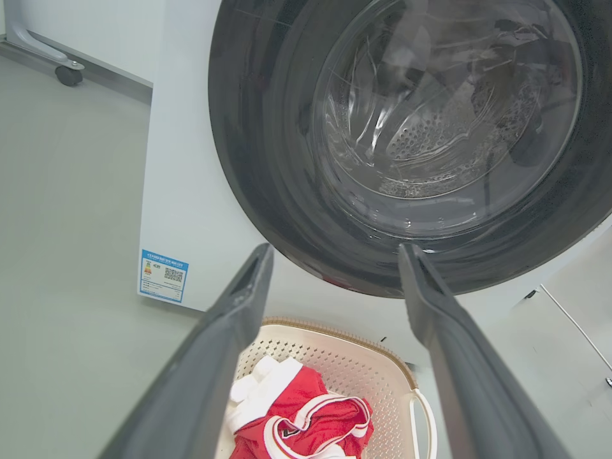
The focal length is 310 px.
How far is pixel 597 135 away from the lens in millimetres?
312

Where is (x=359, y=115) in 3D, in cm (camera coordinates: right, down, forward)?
(6.6, -13.8, 37.4)

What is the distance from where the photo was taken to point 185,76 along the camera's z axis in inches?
12.97

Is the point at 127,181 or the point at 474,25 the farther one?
the point at 127,181

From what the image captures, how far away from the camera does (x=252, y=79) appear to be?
0.307 meters

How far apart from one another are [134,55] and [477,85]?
43.28 inches

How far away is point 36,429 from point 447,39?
0.681 m

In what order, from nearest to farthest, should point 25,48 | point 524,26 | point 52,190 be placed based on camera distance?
point 524,26 → point 52,190 → point 25,48

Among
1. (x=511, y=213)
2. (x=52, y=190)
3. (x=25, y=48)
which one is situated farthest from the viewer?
(x=25, y=48)

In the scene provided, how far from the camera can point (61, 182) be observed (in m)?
0.725

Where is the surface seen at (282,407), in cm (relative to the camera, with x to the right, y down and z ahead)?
(-3.3, 25.5, 43.3)

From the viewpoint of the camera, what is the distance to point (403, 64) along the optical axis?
0.338 meters

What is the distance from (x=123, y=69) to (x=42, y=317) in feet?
2.924

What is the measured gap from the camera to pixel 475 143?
1.266 feet

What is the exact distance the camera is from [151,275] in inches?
20.56

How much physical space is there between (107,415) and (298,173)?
429 mm

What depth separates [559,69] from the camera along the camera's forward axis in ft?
0.975

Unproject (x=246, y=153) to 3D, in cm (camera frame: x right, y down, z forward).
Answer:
(-6.4, -8.2, 34.9)

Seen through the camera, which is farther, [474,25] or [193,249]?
[193,249]

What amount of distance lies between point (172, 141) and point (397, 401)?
0.490m

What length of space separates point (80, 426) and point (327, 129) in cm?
50.7

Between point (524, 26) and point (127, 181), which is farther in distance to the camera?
point (127, 181)

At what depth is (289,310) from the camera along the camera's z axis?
0.535 metres
